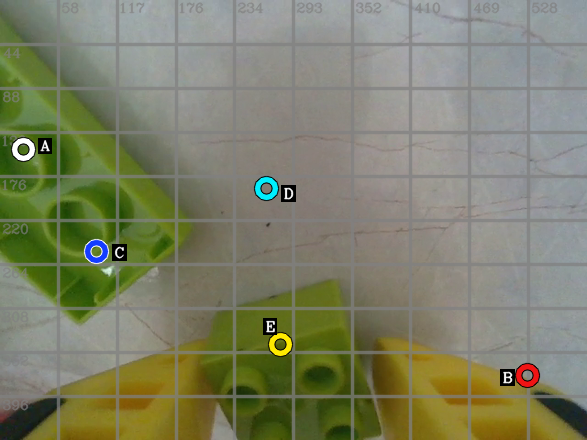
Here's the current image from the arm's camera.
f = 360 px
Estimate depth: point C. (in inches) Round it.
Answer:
Roughly 3 in.
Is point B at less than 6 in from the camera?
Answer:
yep
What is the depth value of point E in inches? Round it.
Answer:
3 in.
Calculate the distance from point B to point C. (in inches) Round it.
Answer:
Around 4 in.
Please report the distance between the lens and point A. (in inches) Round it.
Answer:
Approximately 3 in.
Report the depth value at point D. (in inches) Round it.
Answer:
It's about 3 in away.
